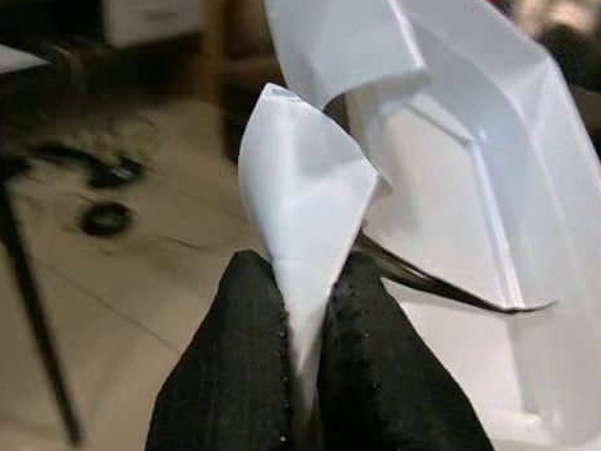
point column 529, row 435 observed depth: 140 mm.
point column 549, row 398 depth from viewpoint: 150 mm.
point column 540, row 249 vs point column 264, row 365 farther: Point column 540, row 249.
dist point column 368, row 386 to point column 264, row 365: 13 mm.
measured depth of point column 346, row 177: 93 mm.
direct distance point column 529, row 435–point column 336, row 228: 95 mm.
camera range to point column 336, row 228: 86 mm.
